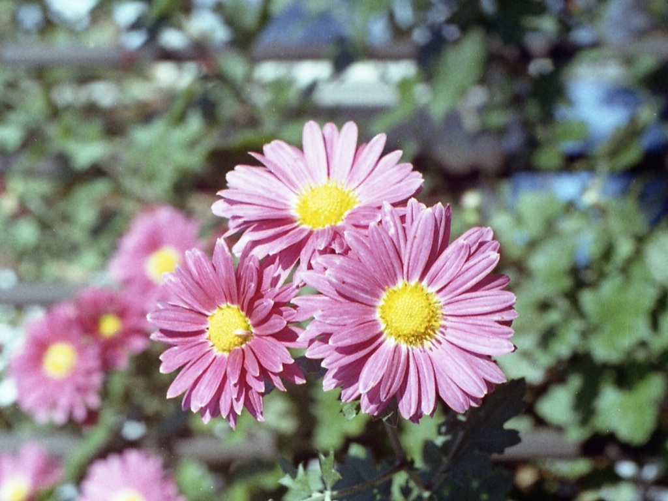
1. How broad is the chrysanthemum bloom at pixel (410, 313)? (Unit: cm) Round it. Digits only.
5
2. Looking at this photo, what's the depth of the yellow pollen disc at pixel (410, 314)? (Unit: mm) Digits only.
246
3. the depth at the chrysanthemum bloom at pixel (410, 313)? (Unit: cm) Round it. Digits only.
25
